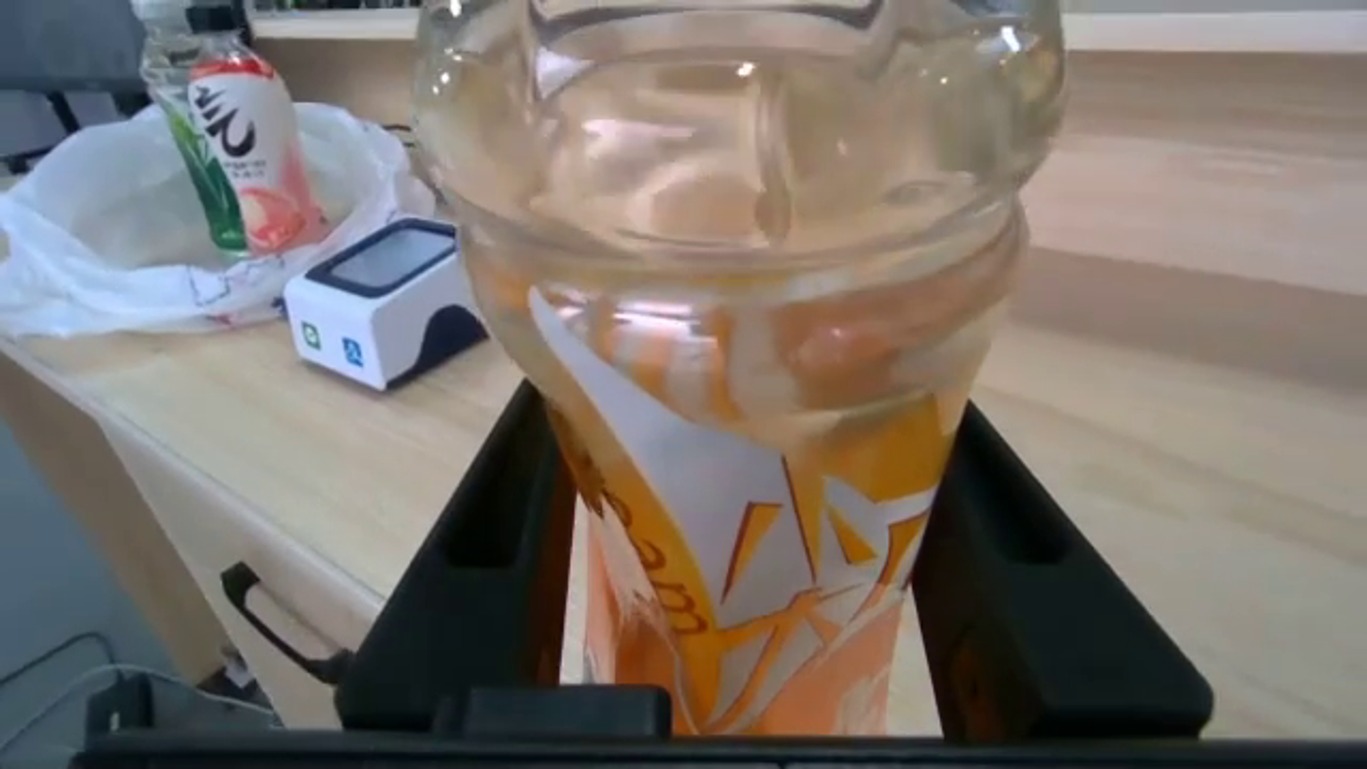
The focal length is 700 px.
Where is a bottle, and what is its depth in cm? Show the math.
Position in the image: (240, 97)
Endpoints: (208, 144), (292, 108)
Size in the image = √((292 - 208)² + (144 - 108)²) = 91 px
True size ≈ 6.8 cm
Distance from the camera = focal length × true size / size in the image = 700 × 6.8 / 91 = 52.3 cm
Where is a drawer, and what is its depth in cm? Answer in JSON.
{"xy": [306, 599], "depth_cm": 37.7}
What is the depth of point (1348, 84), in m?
0.407
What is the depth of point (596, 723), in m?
0.061
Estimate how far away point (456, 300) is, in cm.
46.7
